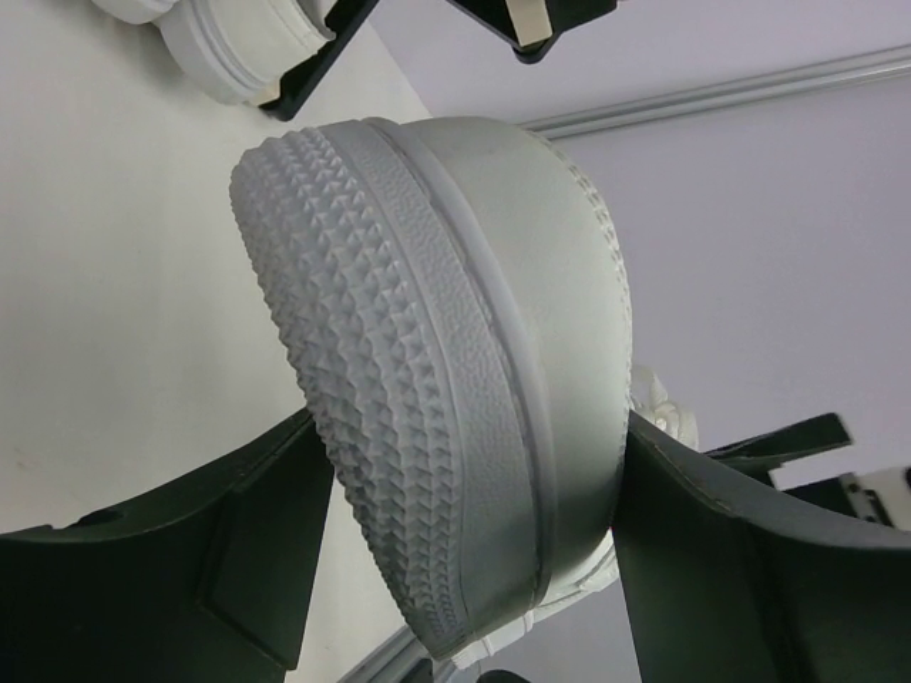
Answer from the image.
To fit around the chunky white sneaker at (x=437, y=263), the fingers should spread 0.059 m.
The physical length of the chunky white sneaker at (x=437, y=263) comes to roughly 0.096 m.
